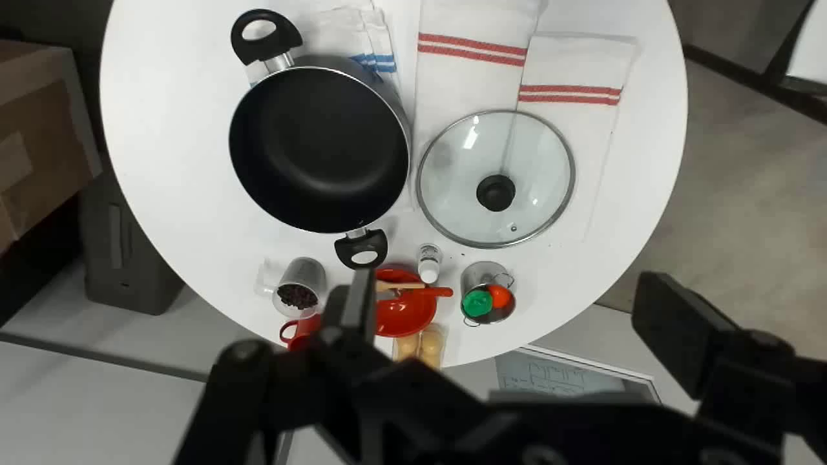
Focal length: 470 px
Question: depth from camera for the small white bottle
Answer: approx. 80.1 cm

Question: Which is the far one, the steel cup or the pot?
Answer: the steel cup

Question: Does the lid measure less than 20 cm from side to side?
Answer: nope

